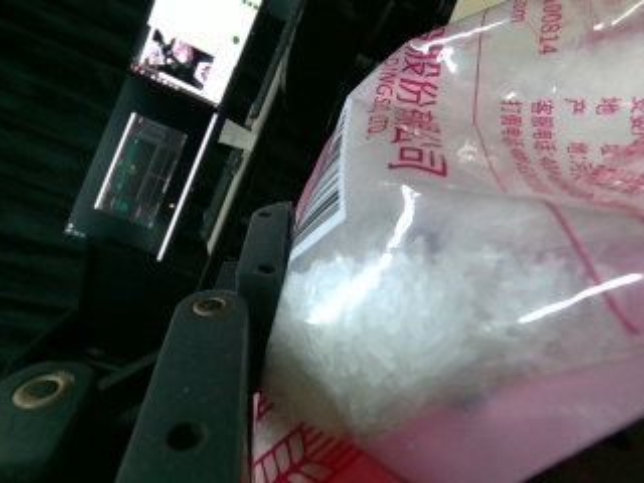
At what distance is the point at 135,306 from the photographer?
5.536 feet

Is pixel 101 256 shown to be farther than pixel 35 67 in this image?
No

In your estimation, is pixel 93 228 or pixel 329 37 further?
pixel 93 228

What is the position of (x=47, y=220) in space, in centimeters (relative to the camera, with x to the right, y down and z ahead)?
(-124.0, -9.5, 193.0)

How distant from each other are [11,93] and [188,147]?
2.985ft

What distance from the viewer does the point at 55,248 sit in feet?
6.395

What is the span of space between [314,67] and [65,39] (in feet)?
4.402

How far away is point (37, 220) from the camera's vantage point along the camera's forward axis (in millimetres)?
1924

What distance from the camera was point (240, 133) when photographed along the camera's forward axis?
140.1 centimetres

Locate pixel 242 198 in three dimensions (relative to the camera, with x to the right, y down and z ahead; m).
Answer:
(-0.247, -0.134, 1.351)

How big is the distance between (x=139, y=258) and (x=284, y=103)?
79.7cm

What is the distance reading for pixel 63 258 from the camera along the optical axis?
1958 millimetres

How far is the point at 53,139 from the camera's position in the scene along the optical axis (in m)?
1.901

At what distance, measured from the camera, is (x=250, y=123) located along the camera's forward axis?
1.531 m

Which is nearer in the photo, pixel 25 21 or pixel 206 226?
pixel 206 226

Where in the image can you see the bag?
[512,250]

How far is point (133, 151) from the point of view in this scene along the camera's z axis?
5.346 feet

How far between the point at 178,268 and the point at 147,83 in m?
0.710
